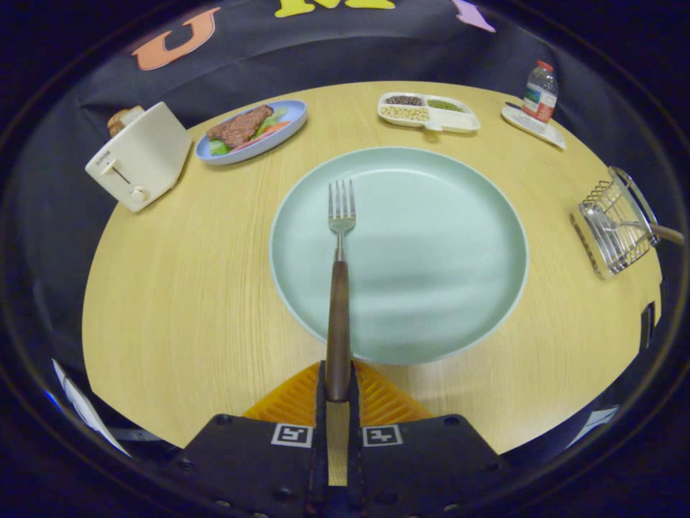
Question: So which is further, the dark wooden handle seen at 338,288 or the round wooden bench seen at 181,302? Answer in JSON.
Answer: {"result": "round wooden bench"}

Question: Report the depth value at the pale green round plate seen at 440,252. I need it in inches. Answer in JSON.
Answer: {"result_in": 6.9}

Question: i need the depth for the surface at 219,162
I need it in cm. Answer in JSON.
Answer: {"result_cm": 27.6}

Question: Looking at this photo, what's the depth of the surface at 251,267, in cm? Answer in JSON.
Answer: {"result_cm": 20.0}

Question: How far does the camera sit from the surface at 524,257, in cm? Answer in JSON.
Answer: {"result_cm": 14.0}

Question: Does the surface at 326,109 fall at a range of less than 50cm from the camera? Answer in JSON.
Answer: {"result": true}

